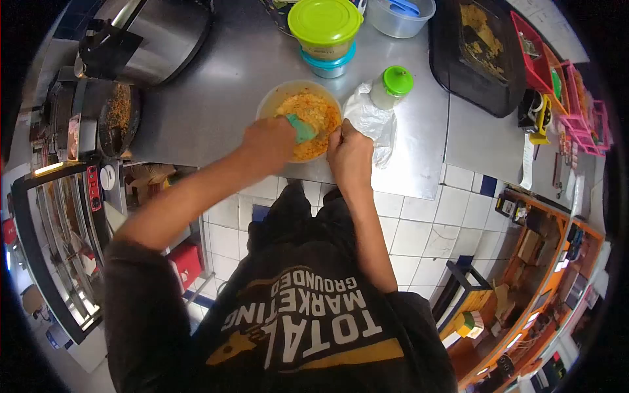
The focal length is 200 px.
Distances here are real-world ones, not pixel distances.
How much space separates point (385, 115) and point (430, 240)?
1.23 m

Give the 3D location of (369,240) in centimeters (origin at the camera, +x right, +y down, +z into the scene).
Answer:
(10.2, 7.5, 32.5)

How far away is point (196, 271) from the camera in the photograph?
1.33m

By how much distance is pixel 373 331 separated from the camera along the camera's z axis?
0.694ft

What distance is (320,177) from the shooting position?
51.1 cm

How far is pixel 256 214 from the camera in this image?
1445mm

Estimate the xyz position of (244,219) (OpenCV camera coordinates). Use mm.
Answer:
(-467, 172, 1403)

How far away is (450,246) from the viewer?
1257mm

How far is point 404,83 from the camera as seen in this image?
292 mm

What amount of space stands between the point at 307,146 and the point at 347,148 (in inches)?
6.90

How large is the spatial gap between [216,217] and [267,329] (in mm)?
1379

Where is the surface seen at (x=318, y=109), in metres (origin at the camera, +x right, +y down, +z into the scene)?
(0.021, -0.209, 0.460)

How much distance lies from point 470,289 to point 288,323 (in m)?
1.50

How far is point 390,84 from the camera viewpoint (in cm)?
29.9

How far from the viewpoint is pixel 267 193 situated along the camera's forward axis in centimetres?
135.4

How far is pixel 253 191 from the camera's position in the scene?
53.07 inches

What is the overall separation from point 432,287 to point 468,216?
64.7 cm

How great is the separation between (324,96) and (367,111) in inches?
4.46
